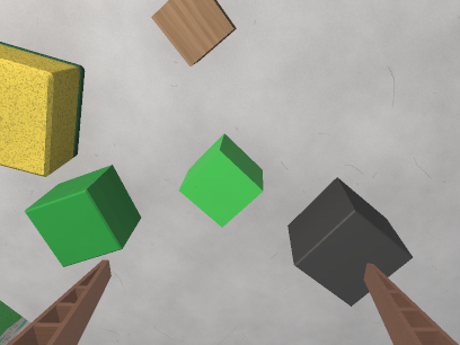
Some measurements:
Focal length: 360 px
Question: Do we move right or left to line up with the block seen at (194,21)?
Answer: Left, no doubt.

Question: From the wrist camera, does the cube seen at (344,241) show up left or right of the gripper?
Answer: Right for the cube seen at (344,241).

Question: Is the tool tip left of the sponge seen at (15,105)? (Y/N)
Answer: N

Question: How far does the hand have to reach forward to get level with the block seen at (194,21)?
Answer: 7.9 centimeters forward.

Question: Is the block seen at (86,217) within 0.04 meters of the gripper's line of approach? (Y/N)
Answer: N

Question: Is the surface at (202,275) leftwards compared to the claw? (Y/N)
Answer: Y

